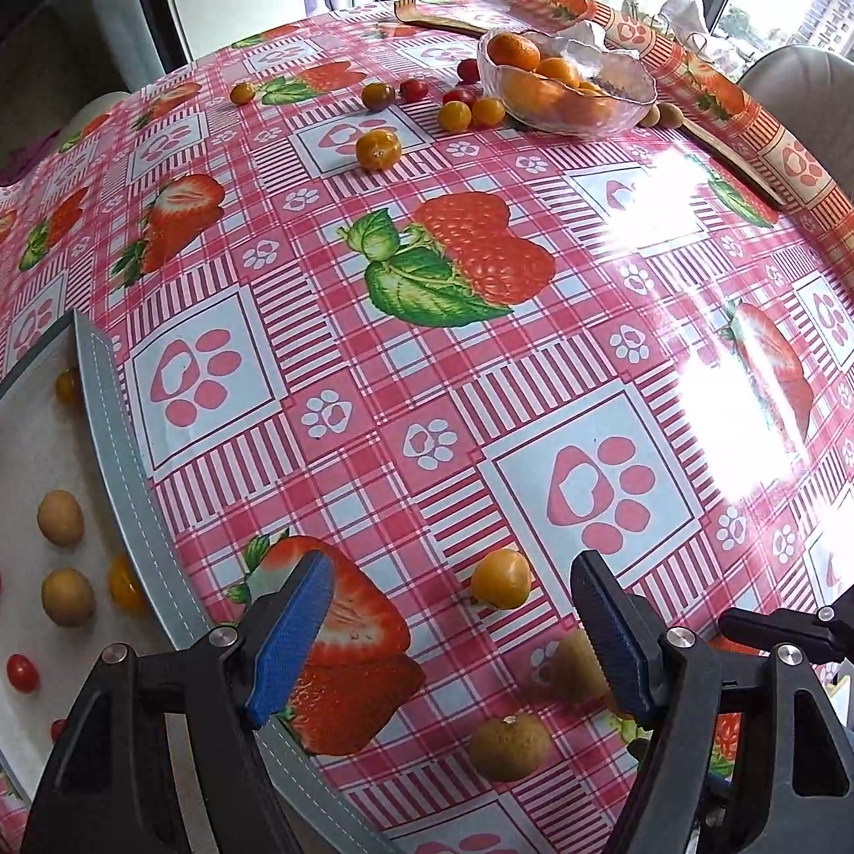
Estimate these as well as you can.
- What's the yellow-orange tomato's width, in centimetres?
- 2.1 cm
- What is the Euclidean distance between the grey tray located at (119, 473) and the strawberry-print tablecloth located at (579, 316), in centimetres?
- 19.5 cm
